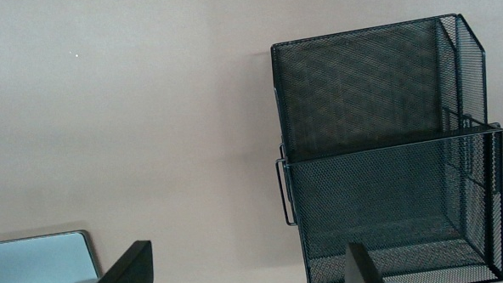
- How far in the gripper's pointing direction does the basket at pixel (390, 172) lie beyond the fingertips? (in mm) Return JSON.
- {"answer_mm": 365}
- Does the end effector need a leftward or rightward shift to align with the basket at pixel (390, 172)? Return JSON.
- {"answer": "right"}
